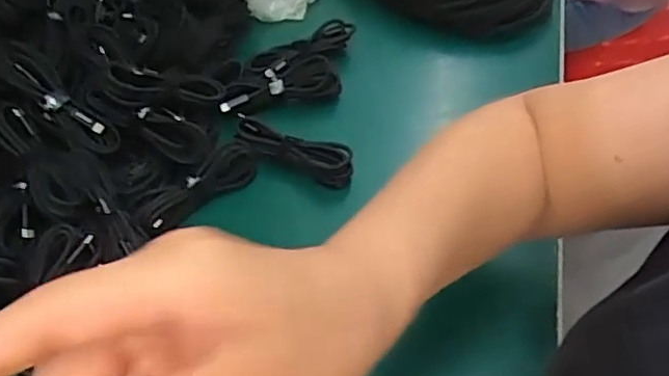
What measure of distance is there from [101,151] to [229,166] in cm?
10.2

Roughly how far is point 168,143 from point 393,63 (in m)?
0.240

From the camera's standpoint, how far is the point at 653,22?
110.7 cm

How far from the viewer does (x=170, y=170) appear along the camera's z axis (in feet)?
1.521

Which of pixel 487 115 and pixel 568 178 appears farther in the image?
pixel 487 115

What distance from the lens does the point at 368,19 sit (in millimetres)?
574

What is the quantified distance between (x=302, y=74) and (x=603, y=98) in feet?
0.948

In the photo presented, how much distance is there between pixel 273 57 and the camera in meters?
0.561

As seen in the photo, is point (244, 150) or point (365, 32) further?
point (365, 32)

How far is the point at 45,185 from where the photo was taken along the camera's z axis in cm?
42.5

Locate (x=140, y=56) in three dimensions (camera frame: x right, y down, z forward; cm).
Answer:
(-16.9, -11.3, 49.9)

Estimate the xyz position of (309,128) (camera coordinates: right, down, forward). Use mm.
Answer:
(-26, -57, 561)

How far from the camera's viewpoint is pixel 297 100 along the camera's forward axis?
53.6 cm

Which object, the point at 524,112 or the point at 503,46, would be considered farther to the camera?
the point at 503,46

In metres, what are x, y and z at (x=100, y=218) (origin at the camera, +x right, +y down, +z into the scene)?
(-0.176, 0.023, 0.424)

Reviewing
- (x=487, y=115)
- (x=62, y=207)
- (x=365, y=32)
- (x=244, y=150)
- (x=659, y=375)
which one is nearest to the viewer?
(x=659, y=375)

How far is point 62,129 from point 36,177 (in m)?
0.046

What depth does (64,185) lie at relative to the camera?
42.9 cm

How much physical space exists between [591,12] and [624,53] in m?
0.128

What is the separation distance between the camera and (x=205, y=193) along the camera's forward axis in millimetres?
469

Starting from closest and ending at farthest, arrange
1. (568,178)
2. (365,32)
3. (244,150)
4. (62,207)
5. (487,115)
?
(568,178) → (487,115) → (62,207) → (244,150) → (365,32)

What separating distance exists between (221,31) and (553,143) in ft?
1.161

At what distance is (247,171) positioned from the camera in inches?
19.09
